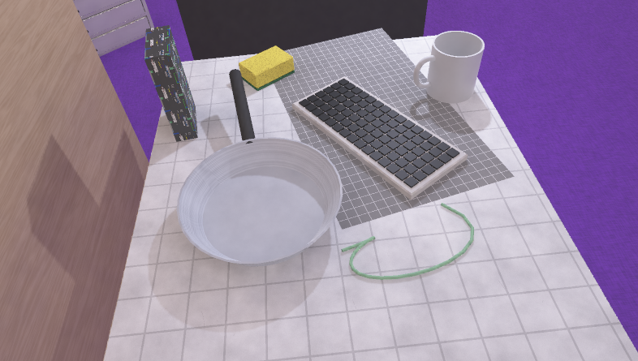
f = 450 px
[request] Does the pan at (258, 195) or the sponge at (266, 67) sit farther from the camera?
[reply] the sponge
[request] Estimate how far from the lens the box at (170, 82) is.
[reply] 71.3 cm
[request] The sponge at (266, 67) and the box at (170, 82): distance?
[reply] 22.2 cm
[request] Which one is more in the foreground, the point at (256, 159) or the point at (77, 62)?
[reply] the point at (256, 159)
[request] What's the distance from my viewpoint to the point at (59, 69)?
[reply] 79.8 cm
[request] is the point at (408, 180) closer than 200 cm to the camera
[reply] yes
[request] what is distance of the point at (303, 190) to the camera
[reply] 70.1 cm
